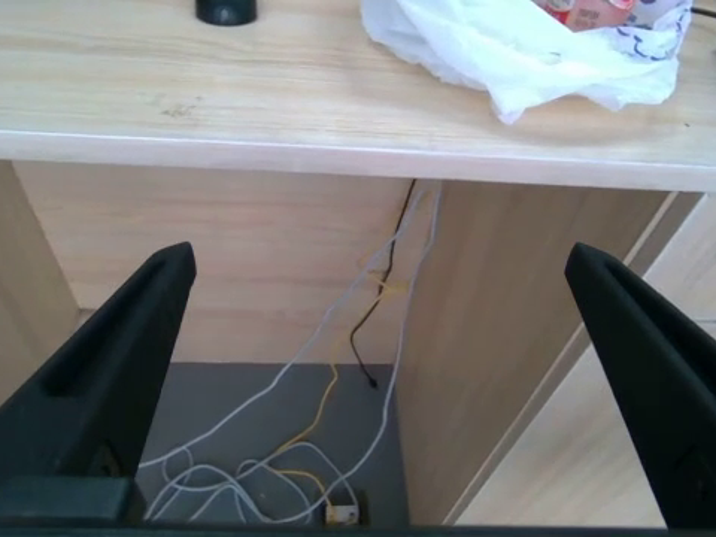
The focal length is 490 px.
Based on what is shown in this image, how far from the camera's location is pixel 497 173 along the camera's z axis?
305 millimetres

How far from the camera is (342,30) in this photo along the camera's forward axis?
1.389 feet

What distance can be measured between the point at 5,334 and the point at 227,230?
417 mm

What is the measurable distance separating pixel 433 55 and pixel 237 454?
1007 millimetres

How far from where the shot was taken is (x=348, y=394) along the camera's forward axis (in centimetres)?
123.5

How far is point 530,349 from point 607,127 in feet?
0.933

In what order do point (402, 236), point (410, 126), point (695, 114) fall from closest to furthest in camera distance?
1. point (410, 126)
2. point (695, 114)
3. point (402, 236)

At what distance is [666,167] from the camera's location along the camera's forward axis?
0.314 meters

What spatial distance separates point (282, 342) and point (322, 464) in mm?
303

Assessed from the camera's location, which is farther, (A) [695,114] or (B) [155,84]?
(A) [695,114]

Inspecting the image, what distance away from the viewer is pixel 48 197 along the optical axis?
88.6cm

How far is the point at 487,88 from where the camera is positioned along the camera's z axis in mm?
316

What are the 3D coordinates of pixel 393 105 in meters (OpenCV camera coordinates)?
(0.023, -0.109, 0.334)

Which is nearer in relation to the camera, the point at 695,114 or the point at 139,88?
the point at 139,88

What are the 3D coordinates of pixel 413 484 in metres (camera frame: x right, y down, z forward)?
(0.117, 0.457, 1.043)

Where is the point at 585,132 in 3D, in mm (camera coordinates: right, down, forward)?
(150, -90, 332)

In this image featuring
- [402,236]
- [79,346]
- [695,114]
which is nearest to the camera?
[79,346]

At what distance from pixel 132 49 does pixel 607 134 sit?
339 millimetres

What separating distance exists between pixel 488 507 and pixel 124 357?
30.60 inches

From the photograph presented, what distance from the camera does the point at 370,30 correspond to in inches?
15.59

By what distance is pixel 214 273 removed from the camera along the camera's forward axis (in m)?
1.042

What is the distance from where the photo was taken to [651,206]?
37.4 cm

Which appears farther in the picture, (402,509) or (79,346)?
(402,509)
